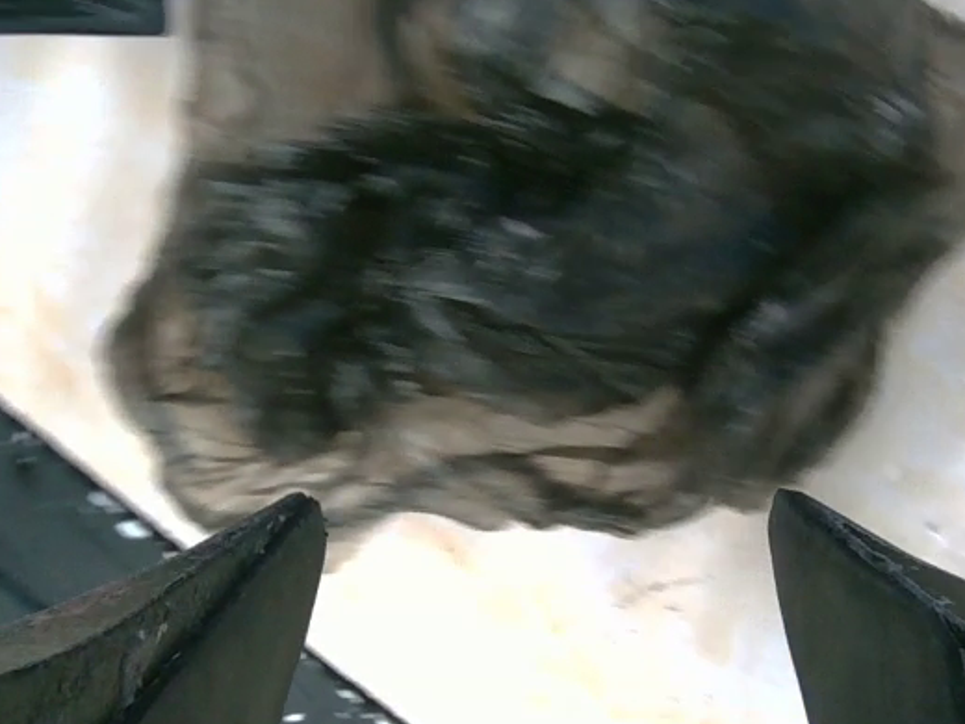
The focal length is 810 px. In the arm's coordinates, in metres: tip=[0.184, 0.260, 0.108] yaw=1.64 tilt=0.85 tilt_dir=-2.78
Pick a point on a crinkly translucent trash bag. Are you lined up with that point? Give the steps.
Crinkly translucent trash bag: at (591, 177)
Where the gripper would land if lowered vertically: (599, 476)
Offset right in the picture ~ 0.003 m
Offset up in the picture ~ 0.063 m
Picture right, in the arm's axes = (cos(yaw), sin(yaw)) = (cos(1.64), sin(1.64)) = (-0.069, 0.998)
Picture up, in the arm's axes = (-sin(yaw), cos(yaw)) = (-0.998, -0.069)
Move = offset right * picture right + offset up * picture up = 0.003 * (-0.069, 0.998) + 0.063 * (-0.998, -0.069) = (-0.063, -0.001) m
New position = tip + move = (0.184, 0.260) + (-0.063, -0.001) = (0.121, 0.259) m
Distance to move = sqrt((-0.063)**2 + (-0.001)**2) = 0.063 m
Lined up (within 0.02 m)? 0.063 >= 0.02, so no
